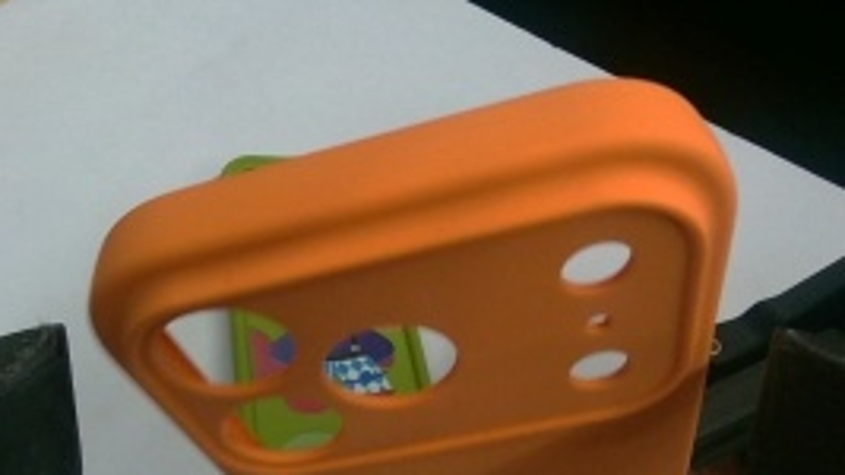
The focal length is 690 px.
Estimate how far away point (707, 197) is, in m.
0.076
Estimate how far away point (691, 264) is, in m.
0.080
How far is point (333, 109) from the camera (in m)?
0.363
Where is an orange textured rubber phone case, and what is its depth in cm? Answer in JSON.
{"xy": [517, 226], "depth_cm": 7.4}
